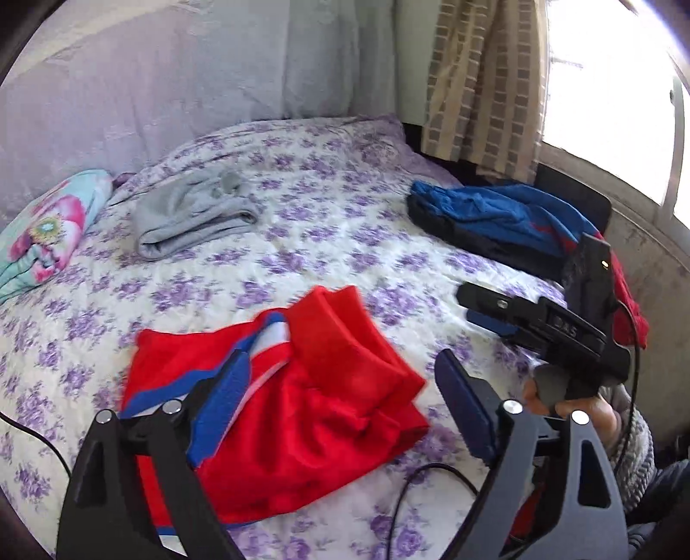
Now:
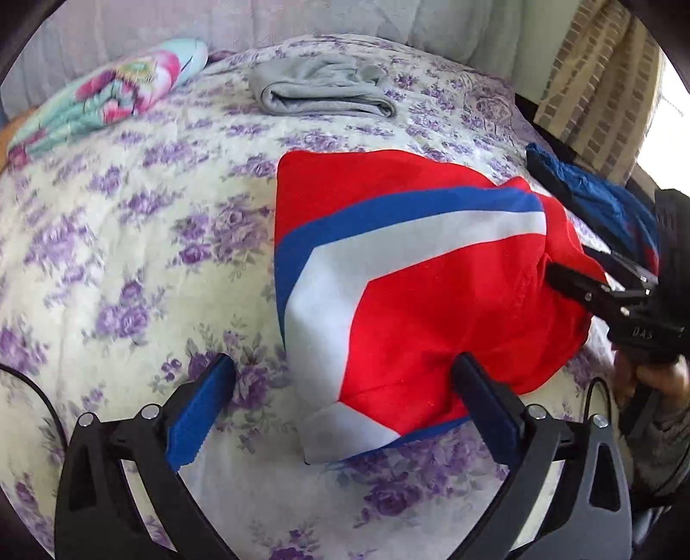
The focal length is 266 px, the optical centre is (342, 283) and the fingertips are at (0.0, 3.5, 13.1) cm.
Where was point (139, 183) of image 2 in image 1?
[69, 358]
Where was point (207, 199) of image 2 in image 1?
[107, 373]
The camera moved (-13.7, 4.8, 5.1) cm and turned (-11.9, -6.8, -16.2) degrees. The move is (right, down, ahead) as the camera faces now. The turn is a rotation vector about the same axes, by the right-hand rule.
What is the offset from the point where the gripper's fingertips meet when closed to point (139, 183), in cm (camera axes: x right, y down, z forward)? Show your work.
Same point in image 1: (69, 358)
Lens distortion: too large to triangulate
Depth by eye ≈ 17.6 cm
Right of the camera ≈ -18.4 cm
Down from the camera ≈ -9.1 cm
From the fingertips = (right, down, depth) - fingertips = (-18.4, -9.1, 17.6) - (0.0, 3.5, 13.1) = (-18.4, -12.6, 4.5) cm
Between the fingers? no
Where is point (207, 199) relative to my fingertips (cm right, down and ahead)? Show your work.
Same point in image 1: (107, 373)
Lens distortion: too large to triangulate
Depth by eye ≈ 17.6 cm
Right of the camera ≈ -10.3 cm
Down from the camera ≈ -6.4 cm
From the fingertips = (right, down, depth) - fingertips = (-10.3, -6.4, 17.6) - (0.0, 3.5, 13.1) = (-10.3, -9.9, 4.5) cm
Between the fingers? no
